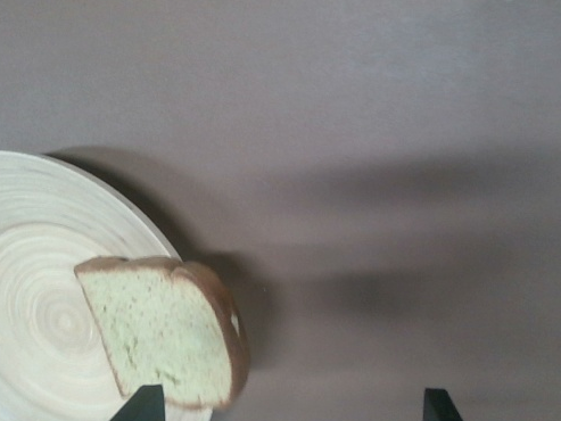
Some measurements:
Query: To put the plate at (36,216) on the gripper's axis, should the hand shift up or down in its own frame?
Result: up
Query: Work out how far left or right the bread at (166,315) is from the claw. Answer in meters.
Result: left: 0.098 m
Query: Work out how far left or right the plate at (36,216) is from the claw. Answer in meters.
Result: left: 0.217 m
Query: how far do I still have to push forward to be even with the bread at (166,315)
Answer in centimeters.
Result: about 13.9 cm
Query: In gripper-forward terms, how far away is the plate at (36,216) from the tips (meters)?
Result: about 0.191 m
